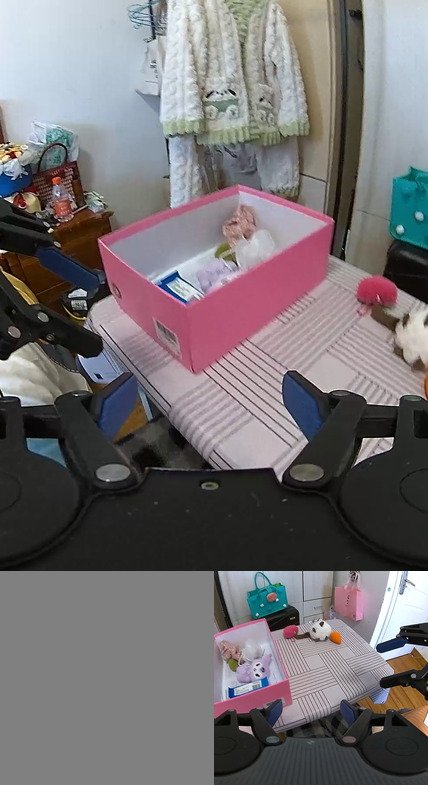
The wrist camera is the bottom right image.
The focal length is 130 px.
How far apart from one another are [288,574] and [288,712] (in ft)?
3.63

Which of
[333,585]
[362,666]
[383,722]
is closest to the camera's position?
[383,722]

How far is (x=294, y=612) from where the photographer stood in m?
0.94

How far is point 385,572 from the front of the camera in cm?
58.3

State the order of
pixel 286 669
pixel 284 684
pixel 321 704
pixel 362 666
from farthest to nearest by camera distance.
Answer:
1. pixel 362 666
2. pixel 286 669
3. pixel 321 704
4. pixel 284 684

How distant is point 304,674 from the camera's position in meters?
0.39

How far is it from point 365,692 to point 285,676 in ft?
0.80

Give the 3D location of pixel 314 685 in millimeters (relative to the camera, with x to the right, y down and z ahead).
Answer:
(-19, 22, 371)

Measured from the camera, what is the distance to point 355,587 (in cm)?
86.9

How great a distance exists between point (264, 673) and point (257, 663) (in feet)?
0.12

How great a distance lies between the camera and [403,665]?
1388mm

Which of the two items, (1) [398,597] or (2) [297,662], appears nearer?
(2) [297,662]

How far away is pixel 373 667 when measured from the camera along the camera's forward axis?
437 millimetres

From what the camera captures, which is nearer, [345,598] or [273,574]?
[273,574]

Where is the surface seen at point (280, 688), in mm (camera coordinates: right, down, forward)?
(-79, 20, 246)

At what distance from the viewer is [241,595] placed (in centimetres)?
74.1

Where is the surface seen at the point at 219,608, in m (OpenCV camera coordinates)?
(-0.984, -0.676, 0.841)

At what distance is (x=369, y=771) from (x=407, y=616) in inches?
54.09

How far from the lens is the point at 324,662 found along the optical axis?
43.2 cm

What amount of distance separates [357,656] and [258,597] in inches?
30.76

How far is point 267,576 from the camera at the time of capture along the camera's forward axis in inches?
29.12

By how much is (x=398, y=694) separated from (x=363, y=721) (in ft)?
4.35

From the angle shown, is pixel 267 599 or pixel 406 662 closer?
pixel 267 599
